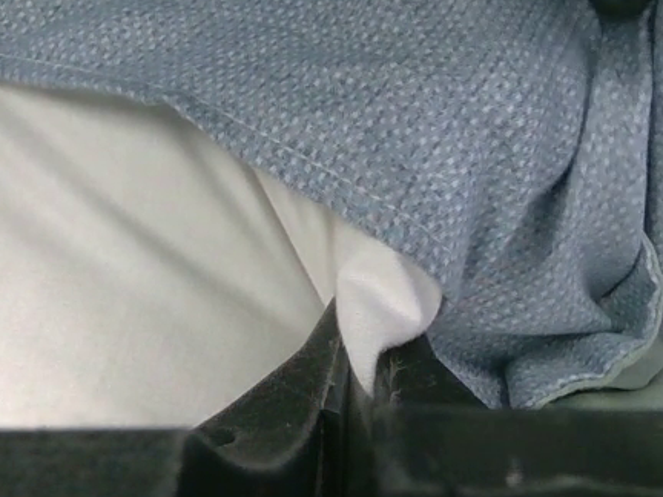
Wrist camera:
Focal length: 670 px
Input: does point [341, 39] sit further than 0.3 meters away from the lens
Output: No.
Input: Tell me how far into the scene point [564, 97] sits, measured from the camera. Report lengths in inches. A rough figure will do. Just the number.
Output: 5
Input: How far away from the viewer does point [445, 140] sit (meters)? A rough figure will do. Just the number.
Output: 0.12
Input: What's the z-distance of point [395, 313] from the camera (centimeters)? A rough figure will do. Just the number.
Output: 11
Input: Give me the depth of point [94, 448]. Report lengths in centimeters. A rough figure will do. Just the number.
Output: 3
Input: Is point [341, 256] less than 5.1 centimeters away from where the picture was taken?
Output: No.
